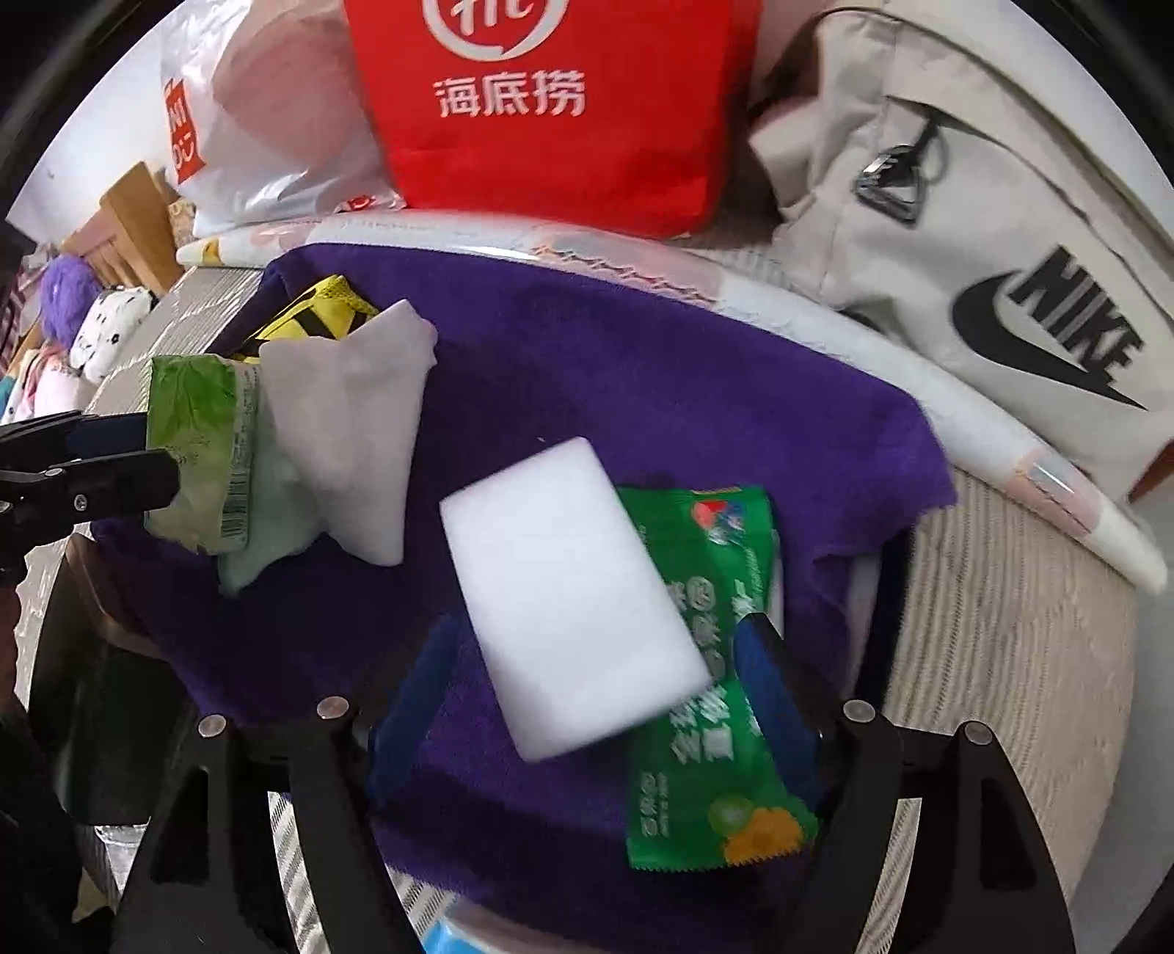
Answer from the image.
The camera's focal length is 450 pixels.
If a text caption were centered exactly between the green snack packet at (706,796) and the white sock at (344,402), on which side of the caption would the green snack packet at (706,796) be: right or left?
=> Right
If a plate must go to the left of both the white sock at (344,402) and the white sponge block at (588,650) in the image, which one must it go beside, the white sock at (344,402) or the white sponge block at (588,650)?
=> The white sock
